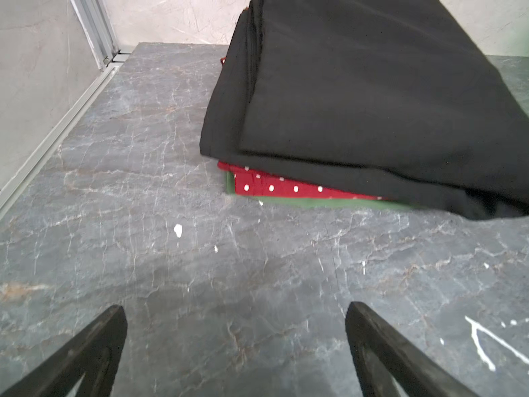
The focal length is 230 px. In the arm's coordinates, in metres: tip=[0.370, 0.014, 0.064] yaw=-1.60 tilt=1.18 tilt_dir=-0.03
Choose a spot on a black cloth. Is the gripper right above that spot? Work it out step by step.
Black cloth: pixel (361, 98)
Spot straight below the gripper: (236, 345)
Error right in the picture ≈ 0.078 m
Error up in the picture ≈ 0.108 m
Picture right, in the arm's axes = (cos(yaw), sin(yaw)) = (cos(-1.60), sin(-1.60)) = (-0.029, -1.000)
Picture up, in the arm's axes = (-sin(yaw), cos(yaw)) = (1.000, -0.029)
Move = error right * picture right + error up * picture up = 0.078 * (-0.029, -1.000) + 0.108 * (1.000, -0.029) = (0.106, -0.081) m
Goal = tip + move = (0.370, 0.014) + (0.106, -0.081) = (0.476, -0.067) m
Length of the move = sqrt(0.106^2 + (-0.081)^2) = 0.133 m
Lined up (within 0.02 m)? 0.133 >= 0.02, so no
